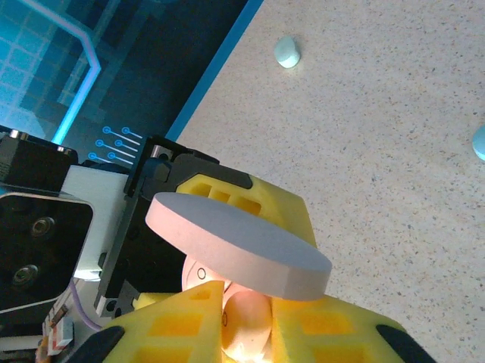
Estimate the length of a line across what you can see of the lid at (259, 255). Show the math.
Real span ≈ 5.4 cm
Opposite edges: (149, 208), (326, 284)
Apparent span = √((326 - 149)² + (284 - 208)²) = 193 px
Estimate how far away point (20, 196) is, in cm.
9.5
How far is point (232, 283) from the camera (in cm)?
8.8
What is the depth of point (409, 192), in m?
0.343
